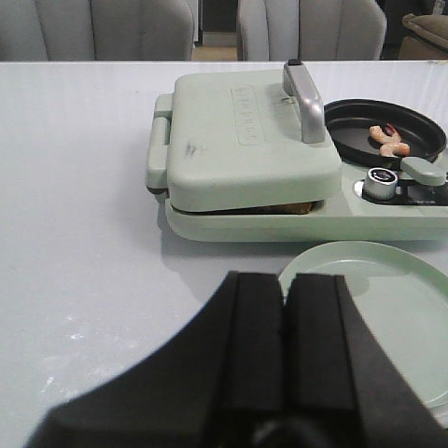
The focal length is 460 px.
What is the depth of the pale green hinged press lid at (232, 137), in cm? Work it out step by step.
Physical span ≈ 15.4 cm
Edge pixels: (168, 144), (325, 129)
Apparent span = √((325 - 168)² + (144 - 129)²) = 158 px
Depth = focal length × physical span / apparent span = 460 × 15.4 / 158 = 44.8 cm
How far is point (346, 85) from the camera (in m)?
0.91
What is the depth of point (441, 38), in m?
1.70
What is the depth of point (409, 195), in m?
0.47
